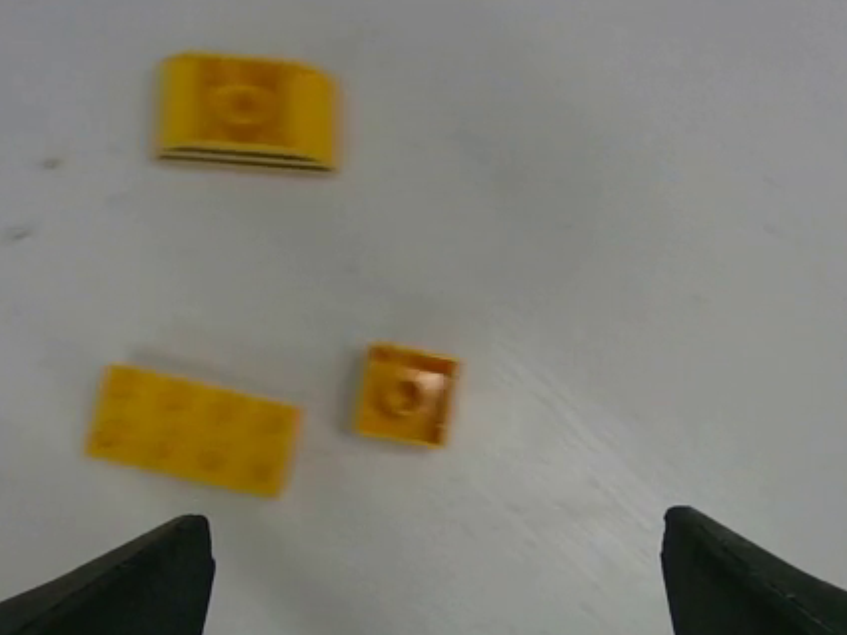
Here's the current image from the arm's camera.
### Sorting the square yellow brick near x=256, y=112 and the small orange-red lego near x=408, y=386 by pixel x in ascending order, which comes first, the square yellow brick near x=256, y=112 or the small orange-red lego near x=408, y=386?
the square yellow brick

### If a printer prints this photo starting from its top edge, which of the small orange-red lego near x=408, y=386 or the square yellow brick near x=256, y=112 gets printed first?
the square yellow brick

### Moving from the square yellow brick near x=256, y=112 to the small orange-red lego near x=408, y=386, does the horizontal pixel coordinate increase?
yes

